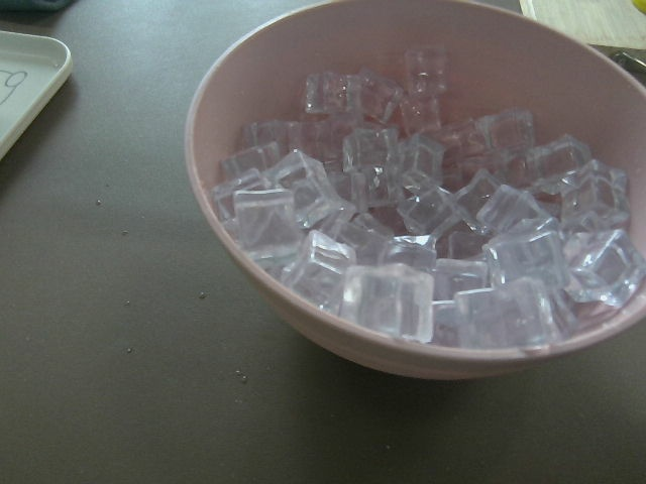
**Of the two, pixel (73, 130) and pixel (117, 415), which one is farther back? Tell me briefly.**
Between pixel (73, 130) and pixel (117, 415), the greater distance from the camera belongs to pixel (73, 130).

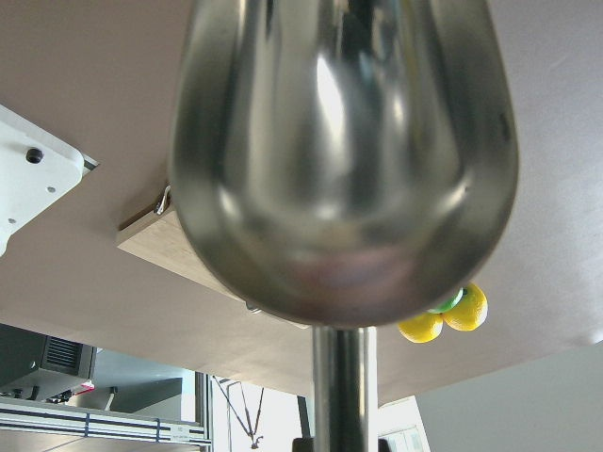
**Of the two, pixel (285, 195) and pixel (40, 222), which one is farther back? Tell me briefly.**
Between pixel (285, 195) and pixel (40, 222), the greater distance from the camera belongs to pixel (40, 222).

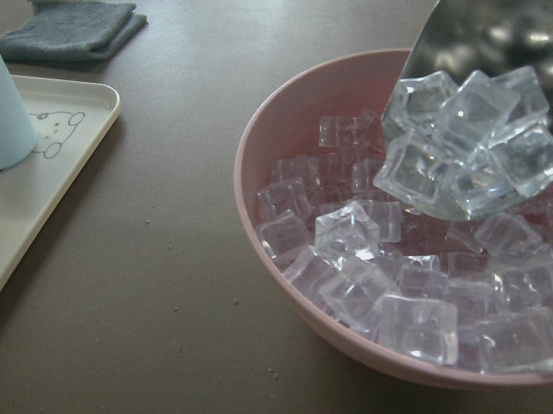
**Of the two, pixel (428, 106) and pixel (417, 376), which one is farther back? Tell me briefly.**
Between pixel (428, 106) and pixel (417, 376), the greater distance from the camera belongs to pixel (428, 106).

